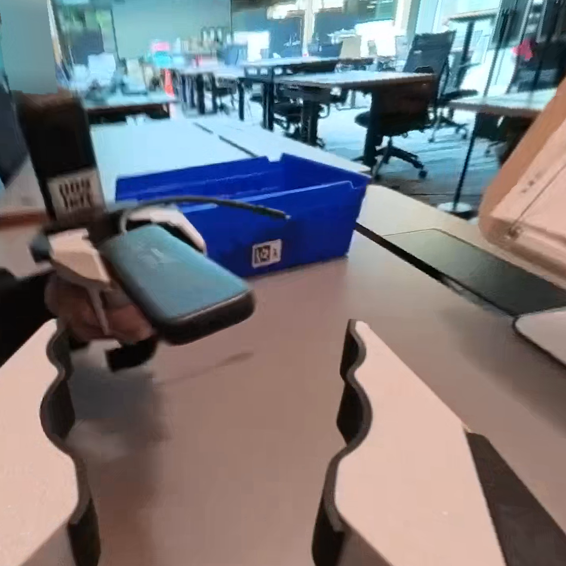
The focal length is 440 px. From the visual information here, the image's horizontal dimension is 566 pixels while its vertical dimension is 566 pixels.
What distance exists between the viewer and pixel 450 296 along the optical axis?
0.544 m

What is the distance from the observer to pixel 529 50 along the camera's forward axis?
3.793 meters

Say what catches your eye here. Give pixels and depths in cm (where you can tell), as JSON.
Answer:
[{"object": "blue bin", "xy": [283, 201]}, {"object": "hub", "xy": [181, 292], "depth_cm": 16.7}]

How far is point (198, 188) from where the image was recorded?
27.30 inches

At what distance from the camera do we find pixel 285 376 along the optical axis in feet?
1.279

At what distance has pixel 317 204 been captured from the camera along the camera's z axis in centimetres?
57.6

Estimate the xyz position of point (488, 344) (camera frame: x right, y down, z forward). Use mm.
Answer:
(190, 65, 454)

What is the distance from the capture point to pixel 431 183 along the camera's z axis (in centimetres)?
400.1

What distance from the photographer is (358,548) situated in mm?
64

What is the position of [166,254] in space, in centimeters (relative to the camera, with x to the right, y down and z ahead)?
(-5.5, -1.2, 20.3)

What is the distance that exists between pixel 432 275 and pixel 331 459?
36.4 cm

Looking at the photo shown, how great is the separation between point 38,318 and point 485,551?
0.367 metres

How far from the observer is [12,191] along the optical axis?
895mm

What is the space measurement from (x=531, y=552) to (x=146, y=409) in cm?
31.5
